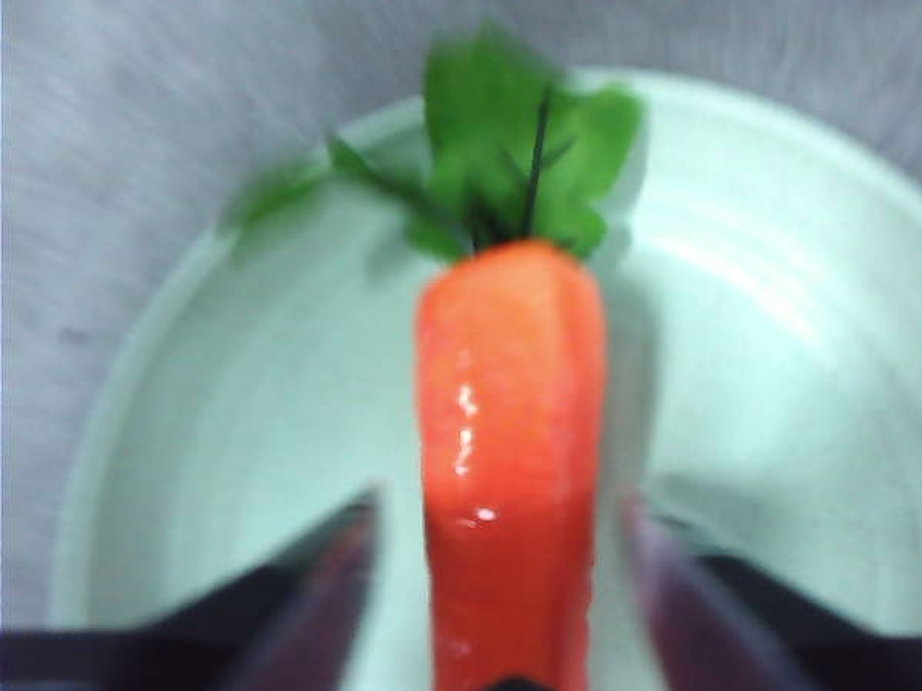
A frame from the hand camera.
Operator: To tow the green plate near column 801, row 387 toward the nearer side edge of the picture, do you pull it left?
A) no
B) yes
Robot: A
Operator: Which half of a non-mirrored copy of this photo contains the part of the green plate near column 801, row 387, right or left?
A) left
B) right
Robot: B
